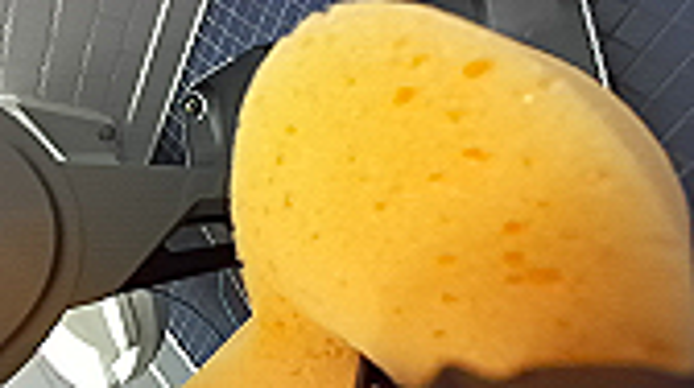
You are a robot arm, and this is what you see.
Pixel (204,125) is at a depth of 671 mm.
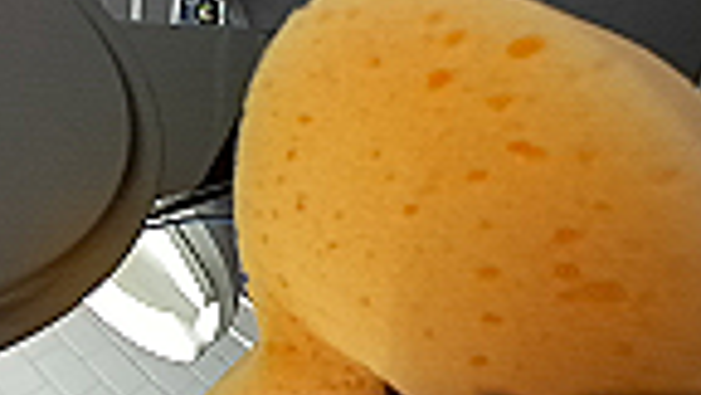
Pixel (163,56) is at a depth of 193 mm.
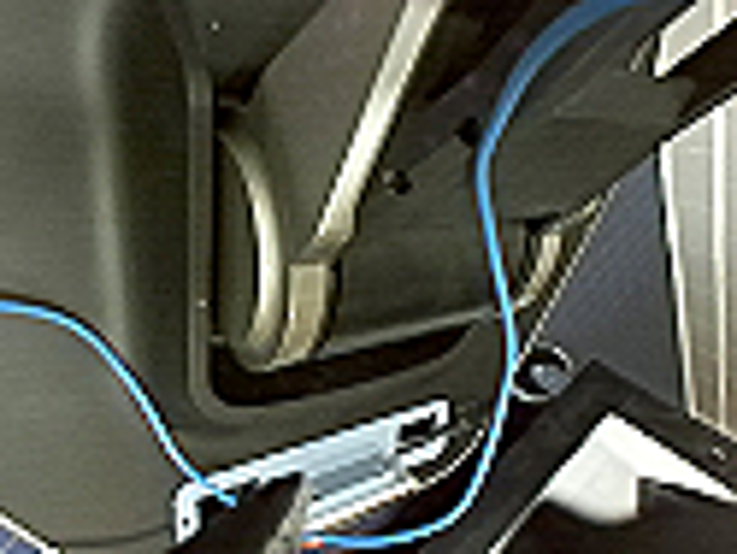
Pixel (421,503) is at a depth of 1049 mm.
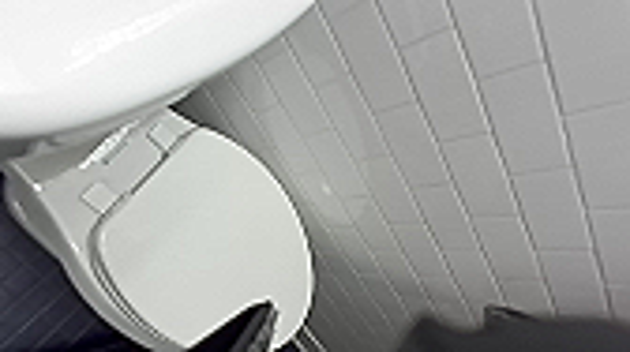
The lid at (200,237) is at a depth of 562 mm.
